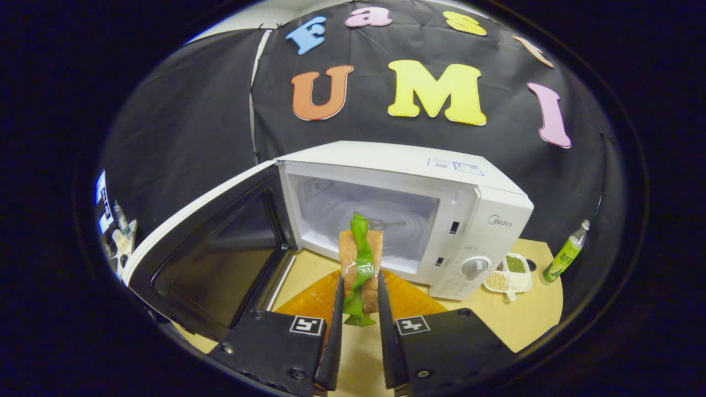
> What's the camera's distance to point (320, 216)?
About 17.2 inches.
> Checking: how far is point (385, 141) from my camera right now?
About 22.2 inches.
> point (284, 164) vs point (412, 173), which is further away
Point (284, 164).
> Looking at this photo, what's the depth of point (301, 89)?
About 22.7 inches.
> How far back from the lens is point (228, 106)?
About 24.0 inches.
> Give me the range from the camera to point (352, 125).
About 23.1 inches.
